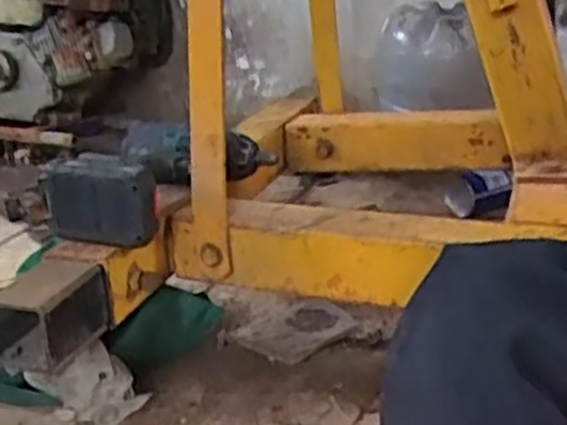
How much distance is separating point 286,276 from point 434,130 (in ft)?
1.465

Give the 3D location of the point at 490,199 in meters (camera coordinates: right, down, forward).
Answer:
(0.310, -0.020, 1.245)

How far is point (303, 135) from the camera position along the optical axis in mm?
1176

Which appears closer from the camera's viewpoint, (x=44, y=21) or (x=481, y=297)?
(x=481, y=297)

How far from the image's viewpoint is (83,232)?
0.760 meters

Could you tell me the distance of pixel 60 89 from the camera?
5.006 feet

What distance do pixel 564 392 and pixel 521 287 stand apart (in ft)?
0.197

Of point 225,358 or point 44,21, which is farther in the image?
point 44,21

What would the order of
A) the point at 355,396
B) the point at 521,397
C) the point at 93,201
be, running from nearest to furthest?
the point at 521,397 < the point at 93,201 < the point at 355,396

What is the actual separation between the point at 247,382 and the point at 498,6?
46.0 cm

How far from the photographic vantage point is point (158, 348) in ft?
2.833

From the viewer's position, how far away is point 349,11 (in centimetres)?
155.6

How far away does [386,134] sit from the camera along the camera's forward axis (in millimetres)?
1177

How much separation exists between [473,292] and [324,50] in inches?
32.43

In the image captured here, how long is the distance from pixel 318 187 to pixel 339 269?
670mm

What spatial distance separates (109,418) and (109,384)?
0.105ft

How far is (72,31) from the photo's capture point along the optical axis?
143.8 cm

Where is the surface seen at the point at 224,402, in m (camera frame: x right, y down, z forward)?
(-0.059, 0.189, 0.815)

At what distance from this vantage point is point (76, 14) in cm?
141.6

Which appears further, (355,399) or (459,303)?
(355,399)

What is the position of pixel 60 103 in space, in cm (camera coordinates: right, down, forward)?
(-43.2, -21.2, 156.3)

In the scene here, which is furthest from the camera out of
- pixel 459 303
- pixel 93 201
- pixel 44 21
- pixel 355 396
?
pixel 44 21

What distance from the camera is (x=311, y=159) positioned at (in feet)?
3.899
